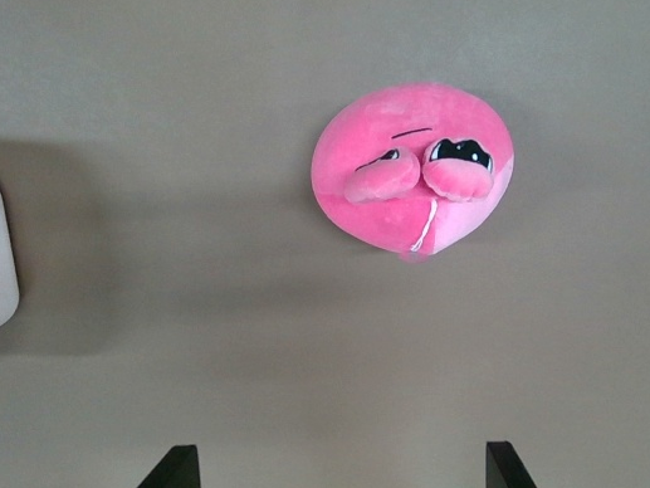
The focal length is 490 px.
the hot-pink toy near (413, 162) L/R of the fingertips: Right.
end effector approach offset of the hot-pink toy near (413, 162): 8 inches.
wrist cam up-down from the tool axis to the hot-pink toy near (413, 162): 5 inches up.
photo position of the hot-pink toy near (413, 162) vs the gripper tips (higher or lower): Higher.
